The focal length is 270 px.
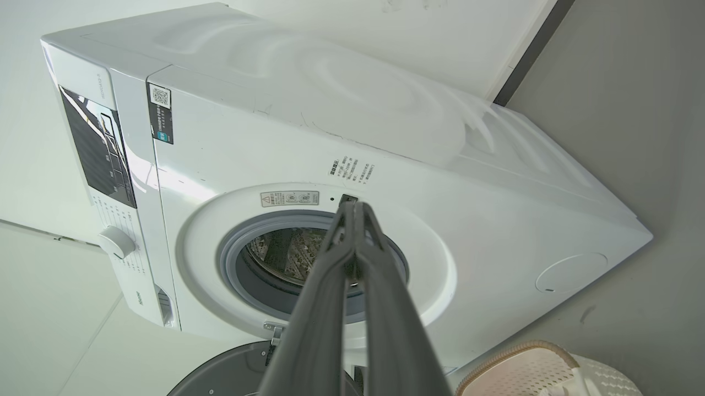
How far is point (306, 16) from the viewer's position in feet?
2.407

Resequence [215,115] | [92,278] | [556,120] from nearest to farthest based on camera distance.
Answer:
[215,115] < [556,120] < [92,278]

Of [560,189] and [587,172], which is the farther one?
[587,172]

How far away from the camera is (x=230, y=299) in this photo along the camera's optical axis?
1.809 ft

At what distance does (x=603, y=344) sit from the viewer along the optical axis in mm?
434

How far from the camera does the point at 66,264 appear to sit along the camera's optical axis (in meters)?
1.250

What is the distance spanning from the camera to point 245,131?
293mm

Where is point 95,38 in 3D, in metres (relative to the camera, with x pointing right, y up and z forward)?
(-0.284, 0.175, 0.289)

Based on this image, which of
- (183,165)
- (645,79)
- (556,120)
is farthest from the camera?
(556,120)

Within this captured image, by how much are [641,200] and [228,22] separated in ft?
2.609

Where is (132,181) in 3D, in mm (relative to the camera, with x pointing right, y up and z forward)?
(-284, 17, 349)

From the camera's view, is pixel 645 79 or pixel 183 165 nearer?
pixel 183 165

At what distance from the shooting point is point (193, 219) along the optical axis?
39.7cm

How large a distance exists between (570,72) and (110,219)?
99.7 cm

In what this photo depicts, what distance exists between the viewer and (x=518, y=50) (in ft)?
2.457

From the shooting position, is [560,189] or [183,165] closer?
[183,165]

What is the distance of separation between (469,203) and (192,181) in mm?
352

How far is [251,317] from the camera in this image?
597 mm

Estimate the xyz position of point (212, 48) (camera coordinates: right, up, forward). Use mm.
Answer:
(-189, 203, 371)

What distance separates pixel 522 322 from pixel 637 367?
184 mm

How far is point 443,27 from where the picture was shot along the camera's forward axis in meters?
0.733

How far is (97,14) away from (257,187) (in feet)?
2.820

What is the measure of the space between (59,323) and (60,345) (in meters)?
0.094
